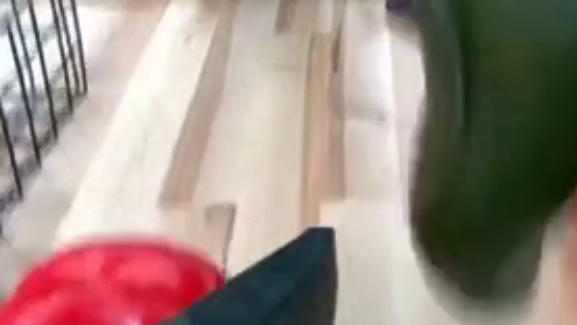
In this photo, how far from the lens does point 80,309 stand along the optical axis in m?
0.24

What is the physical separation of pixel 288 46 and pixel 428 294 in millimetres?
248

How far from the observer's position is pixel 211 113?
0.45 meters

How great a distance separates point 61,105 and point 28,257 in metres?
0.13

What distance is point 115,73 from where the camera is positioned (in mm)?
493

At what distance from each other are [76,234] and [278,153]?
0.372 feet

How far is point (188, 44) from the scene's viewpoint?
0.52 meters

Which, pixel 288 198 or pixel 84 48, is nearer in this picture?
pixel 288 198

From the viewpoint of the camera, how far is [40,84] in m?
0.49

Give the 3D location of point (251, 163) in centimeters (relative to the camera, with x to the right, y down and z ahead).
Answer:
(-1.9, 0.0, 40.1)

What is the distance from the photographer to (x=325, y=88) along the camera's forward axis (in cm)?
45.4

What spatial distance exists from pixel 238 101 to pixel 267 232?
12.4cm

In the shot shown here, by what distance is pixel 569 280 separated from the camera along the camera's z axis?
304 mm

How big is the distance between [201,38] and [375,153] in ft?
0.63

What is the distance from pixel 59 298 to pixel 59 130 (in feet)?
0.73

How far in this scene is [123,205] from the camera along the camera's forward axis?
38.7cm

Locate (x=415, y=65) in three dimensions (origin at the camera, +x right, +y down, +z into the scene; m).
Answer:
(0.089, -0.068, 0.465)

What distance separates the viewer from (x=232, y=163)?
403 mm

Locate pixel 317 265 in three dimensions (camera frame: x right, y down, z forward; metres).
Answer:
(0.004, 0.014, 0.092)
